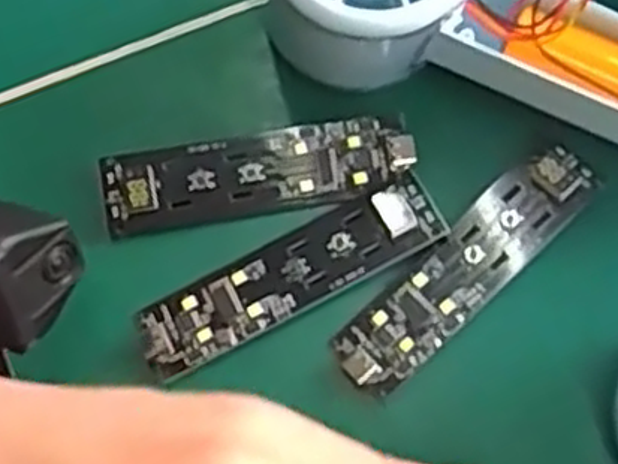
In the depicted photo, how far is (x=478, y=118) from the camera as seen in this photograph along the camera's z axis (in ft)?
0.973

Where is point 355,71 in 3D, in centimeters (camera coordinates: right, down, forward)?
(1.4, -4.8, 29.4)

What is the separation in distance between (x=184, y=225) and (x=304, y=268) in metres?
0.039

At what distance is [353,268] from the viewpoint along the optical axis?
28.4 centimetres

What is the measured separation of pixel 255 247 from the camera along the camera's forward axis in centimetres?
29.2

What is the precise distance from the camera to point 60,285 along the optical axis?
251 millimetres

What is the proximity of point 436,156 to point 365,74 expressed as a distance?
0.106ft

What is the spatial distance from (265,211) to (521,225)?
0.246 feet

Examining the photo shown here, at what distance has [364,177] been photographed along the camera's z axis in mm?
294

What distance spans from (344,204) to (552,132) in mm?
65

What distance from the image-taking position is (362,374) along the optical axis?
0.279m

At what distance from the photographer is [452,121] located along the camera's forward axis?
29.7cm

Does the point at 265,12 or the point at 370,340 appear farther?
the point at 265,12

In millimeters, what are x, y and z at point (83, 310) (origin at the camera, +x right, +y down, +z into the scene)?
(-66, 23, 290)

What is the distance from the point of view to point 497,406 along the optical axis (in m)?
0.288

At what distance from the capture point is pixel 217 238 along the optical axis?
0.964ft

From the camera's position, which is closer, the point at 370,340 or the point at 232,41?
the point at 370,340

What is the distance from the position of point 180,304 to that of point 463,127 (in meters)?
0.099

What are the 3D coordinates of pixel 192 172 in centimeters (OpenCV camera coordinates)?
(-3.5, -1.8, 29.3)
